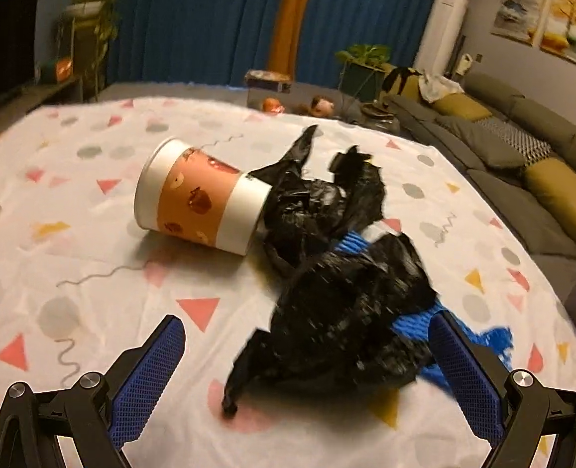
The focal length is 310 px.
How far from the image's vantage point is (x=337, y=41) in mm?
2569

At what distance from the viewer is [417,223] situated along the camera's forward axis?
299 millimetres

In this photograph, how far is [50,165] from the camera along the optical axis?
0.845 ft

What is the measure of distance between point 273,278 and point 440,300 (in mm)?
135

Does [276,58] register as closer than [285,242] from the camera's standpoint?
No

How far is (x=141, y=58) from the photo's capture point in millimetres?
2394

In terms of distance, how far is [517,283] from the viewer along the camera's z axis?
0.839ft

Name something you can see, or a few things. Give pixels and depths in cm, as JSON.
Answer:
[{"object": "black plastic bag", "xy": [345, 314], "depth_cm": 12.4}, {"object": "counter", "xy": [61, 265], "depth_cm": 17.3}]

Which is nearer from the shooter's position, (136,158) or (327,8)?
(136,158)

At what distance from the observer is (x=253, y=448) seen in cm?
11.9

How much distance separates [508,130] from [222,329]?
2216mm

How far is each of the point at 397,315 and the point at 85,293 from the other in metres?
0.184

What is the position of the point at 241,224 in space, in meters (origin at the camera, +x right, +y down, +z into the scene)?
(-0.029, -0.006, 0.186)

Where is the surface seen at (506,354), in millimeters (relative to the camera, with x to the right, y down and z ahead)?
(163, 93, 173)

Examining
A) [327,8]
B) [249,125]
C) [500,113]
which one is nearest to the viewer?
[249,125]

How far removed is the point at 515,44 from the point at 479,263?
2853 millimetres

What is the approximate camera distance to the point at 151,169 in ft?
0.575

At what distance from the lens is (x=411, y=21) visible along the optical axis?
2.432 m
